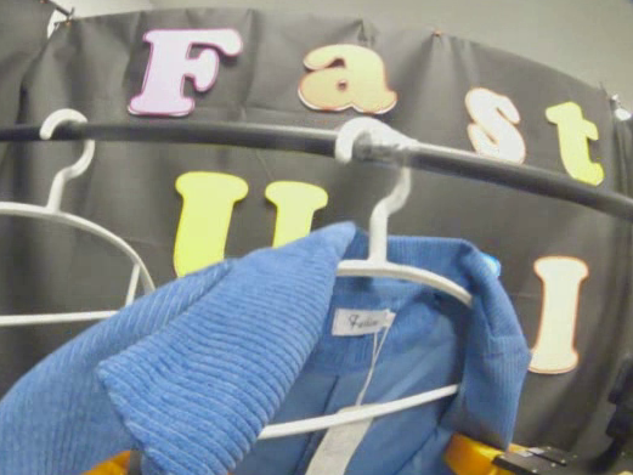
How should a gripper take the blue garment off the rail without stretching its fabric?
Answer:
Lift it by the hanger's hook.
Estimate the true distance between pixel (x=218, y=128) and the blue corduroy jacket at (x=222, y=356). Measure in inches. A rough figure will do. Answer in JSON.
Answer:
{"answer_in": 7}
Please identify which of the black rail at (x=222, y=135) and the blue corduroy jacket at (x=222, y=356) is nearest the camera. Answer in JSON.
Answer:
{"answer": "blue corduroy jacket"}
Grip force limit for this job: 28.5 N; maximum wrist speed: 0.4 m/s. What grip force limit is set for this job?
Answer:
The grip force limit is 28.5 N.
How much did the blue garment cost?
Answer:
Can't tell from the photo.
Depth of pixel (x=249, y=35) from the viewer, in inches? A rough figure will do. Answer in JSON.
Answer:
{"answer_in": 36}
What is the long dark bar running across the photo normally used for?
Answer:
Hanging up clothes.
